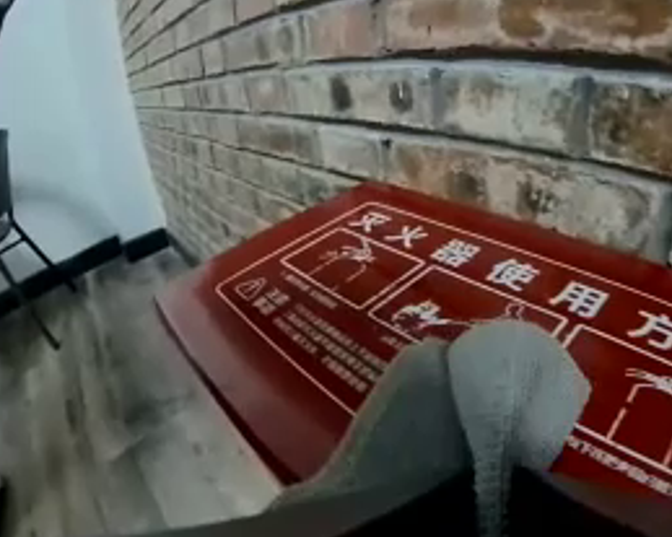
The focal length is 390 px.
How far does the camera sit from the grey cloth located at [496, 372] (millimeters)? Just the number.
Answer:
97
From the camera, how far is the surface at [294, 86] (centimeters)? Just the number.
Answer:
44.3
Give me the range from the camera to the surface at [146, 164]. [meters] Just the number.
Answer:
1.667
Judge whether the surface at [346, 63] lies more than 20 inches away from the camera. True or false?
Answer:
False
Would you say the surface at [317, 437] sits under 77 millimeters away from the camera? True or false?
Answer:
False
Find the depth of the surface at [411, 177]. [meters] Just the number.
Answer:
0.333
